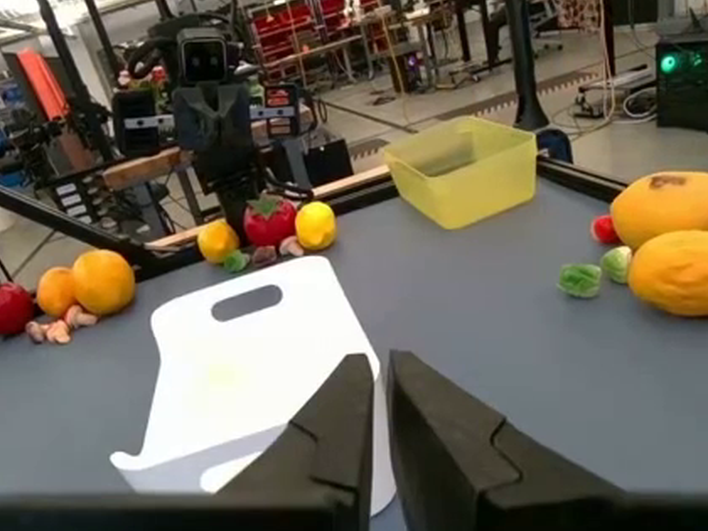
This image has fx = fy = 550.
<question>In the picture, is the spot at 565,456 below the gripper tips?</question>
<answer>yes</answer>
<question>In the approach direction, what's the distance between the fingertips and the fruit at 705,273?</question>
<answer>around 214 mm</answer>
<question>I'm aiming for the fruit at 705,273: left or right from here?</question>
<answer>right</answer>
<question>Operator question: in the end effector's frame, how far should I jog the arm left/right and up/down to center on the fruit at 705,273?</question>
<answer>right 224 mm, down 51 mm</answer>
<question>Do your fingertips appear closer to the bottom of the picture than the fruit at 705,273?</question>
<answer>yes</answer>
